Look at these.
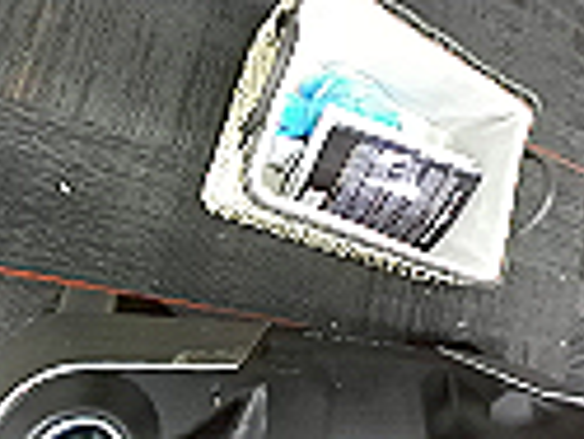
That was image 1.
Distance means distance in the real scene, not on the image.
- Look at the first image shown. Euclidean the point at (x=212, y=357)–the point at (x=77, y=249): 28 centimetres
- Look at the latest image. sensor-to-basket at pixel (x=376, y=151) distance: 53 centimetres
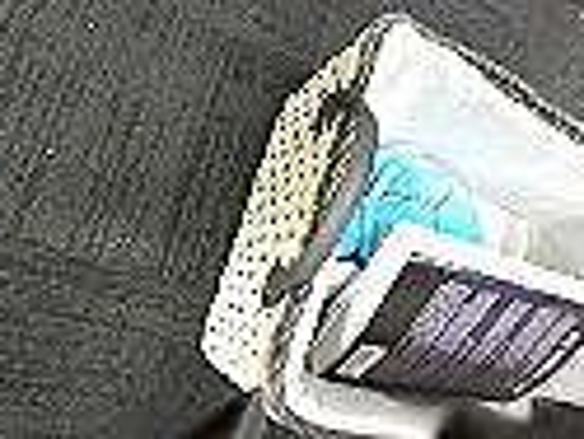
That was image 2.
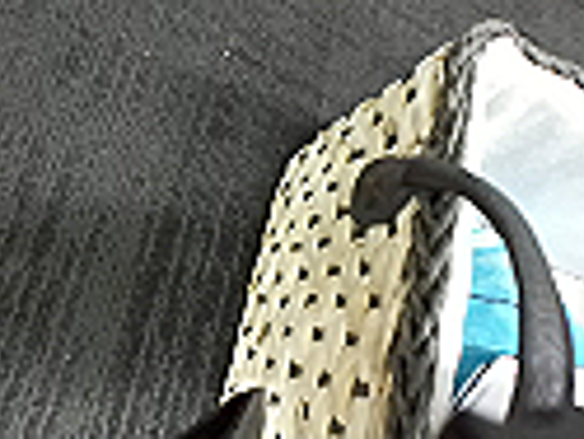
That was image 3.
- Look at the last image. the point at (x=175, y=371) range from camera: 26 centimetres
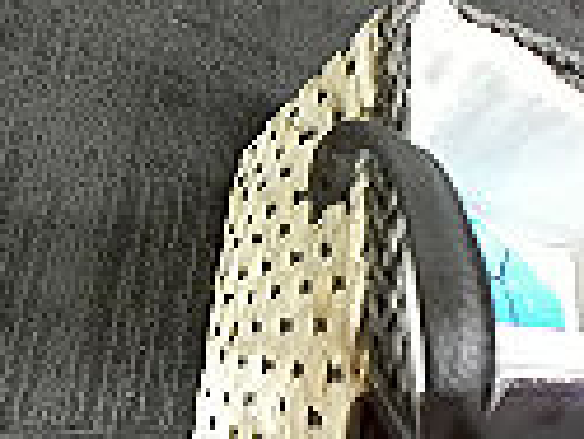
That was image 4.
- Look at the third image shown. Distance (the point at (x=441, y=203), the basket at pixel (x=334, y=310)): 7 centimetres
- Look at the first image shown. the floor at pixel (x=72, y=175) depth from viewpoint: 53 centimetres
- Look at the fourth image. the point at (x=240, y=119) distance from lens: 32 centimetres
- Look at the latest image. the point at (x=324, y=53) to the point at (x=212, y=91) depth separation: 5 centimetres
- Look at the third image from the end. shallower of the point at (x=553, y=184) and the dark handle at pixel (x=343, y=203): the dark handle at pixel (x=343, y=203)
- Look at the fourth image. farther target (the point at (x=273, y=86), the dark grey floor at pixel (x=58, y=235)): the point at (x=273, y=86)
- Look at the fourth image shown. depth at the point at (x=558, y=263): 41 centimetres
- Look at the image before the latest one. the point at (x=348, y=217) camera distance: 20 centimetres
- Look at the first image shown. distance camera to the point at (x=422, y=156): 55 centimetres
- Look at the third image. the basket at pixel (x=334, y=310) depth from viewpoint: 18 centimetres
